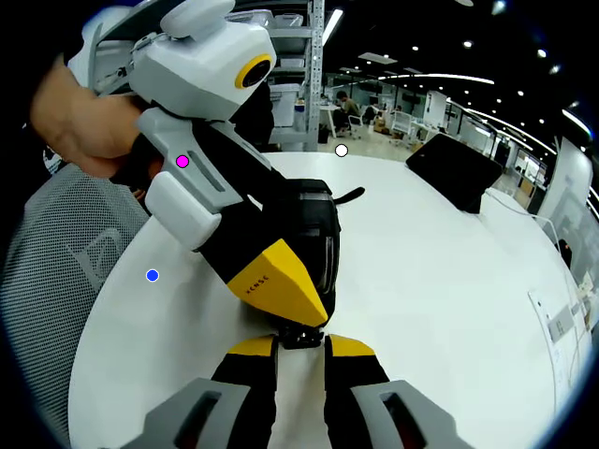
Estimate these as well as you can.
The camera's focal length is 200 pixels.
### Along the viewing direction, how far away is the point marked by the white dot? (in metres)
around 2.95 meters

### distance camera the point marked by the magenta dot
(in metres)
around 0.07 meters

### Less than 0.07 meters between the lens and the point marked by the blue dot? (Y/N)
N

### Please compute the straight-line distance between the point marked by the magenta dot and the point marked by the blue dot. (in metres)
around 0.16 meters

